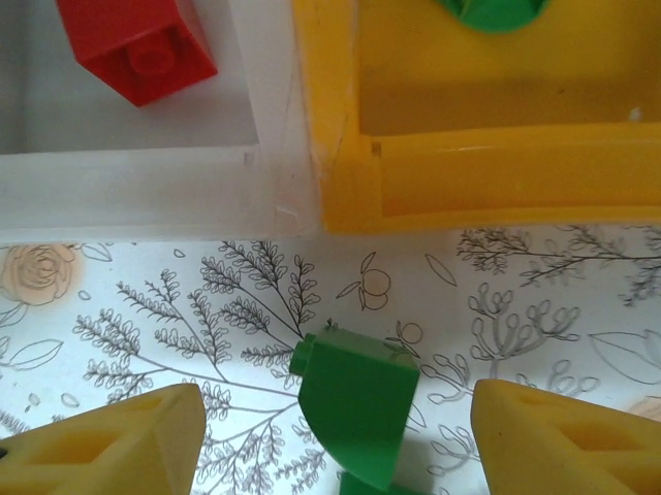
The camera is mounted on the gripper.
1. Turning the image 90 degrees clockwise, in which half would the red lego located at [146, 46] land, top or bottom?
top
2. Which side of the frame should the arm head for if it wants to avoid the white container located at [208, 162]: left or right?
right
